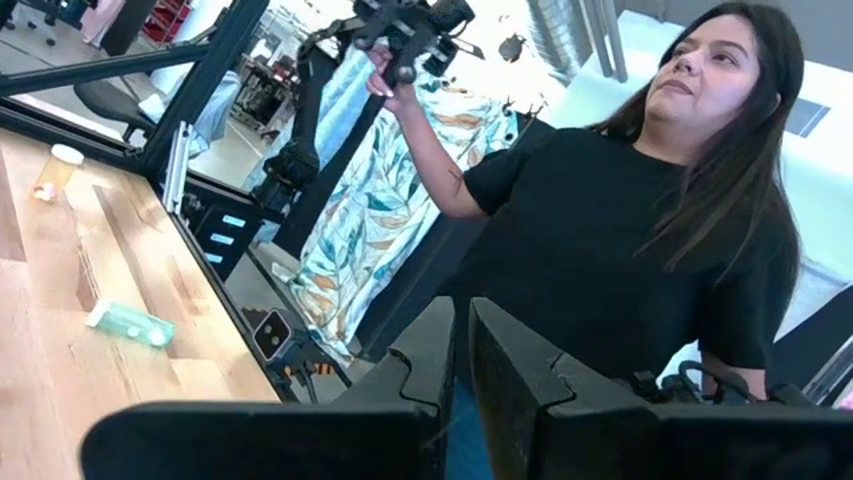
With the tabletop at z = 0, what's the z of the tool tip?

24.8 cm

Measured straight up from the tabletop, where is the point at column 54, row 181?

2.2 cm

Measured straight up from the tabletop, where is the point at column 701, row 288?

35.4 cm

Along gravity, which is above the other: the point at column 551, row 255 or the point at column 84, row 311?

The point at column 551, row 255

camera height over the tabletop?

27.3 cm

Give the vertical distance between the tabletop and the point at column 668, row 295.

32.0 cm

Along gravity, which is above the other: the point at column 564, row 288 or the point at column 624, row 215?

The point at column 624, row 215

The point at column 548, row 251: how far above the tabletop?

27.3 cm

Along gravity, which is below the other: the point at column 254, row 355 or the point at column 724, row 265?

The point at column 254, row 355

